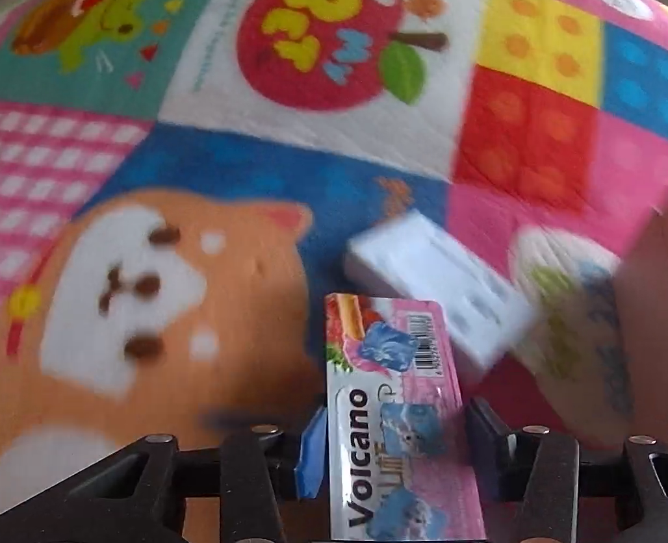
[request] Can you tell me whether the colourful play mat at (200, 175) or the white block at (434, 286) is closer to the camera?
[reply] white block
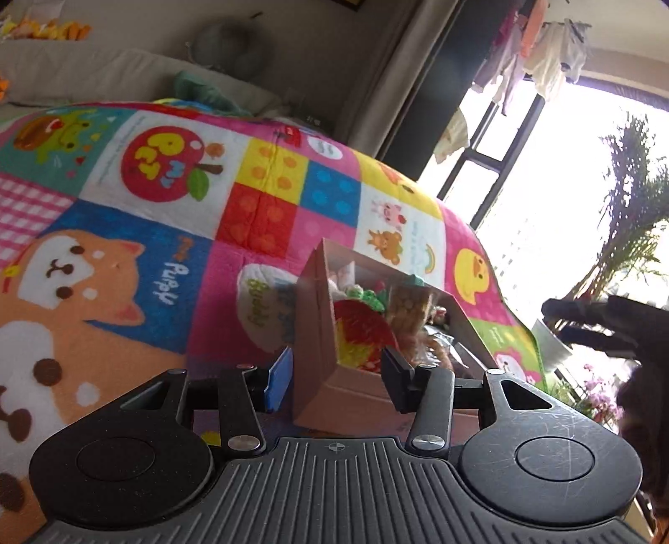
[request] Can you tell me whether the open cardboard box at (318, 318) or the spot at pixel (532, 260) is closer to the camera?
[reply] open cardboard box at (318, 318)
